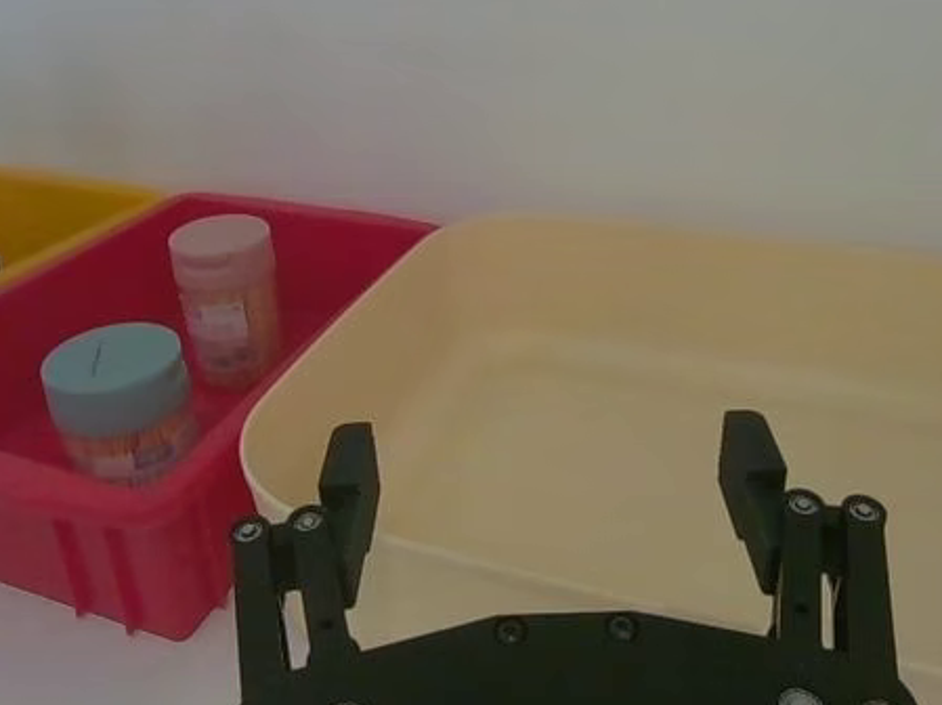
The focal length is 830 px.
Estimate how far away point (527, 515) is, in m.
0.365
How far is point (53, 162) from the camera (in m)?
0.572
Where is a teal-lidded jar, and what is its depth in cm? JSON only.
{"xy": [118, 380], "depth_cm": 30.3}
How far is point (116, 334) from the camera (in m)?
0.327
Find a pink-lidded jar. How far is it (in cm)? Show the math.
Position in the image: (225, 250)
Edge pixels: (182, 310), (275, 293)
Size in pixels = √((275 - 182)² + (310 - 293)²) = 95 px
True size ≈ 4.6 cm
Distance from the camera = focal length × true size / size in pixels = 830 × 4.6 / 95 = 40.2 cm
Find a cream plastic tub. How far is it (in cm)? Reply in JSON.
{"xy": [546, 370], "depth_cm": 46.1}
